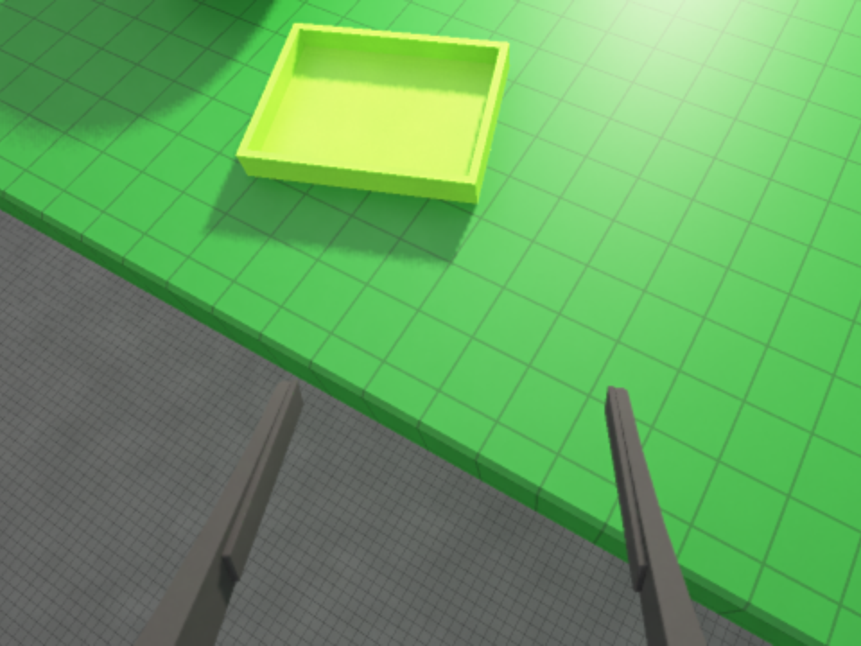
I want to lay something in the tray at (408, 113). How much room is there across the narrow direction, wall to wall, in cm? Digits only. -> 6.0
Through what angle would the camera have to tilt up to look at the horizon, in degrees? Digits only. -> 63
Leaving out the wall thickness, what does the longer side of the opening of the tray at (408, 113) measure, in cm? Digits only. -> 7.8
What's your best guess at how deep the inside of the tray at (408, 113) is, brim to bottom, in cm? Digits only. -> 0.8
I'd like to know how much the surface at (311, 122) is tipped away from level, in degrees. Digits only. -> 0
